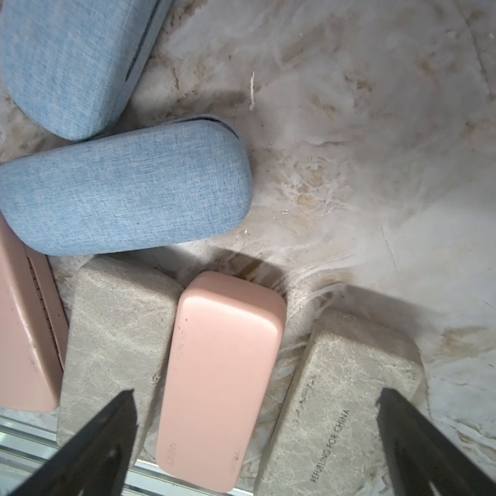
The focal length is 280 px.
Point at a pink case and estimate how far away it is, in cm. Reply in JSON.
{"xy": [230, 312], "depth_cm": 16.7}
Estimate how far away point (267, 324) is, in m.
0.17
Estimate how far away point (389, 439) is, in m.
0.09
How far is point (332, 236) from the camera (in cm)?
17.6
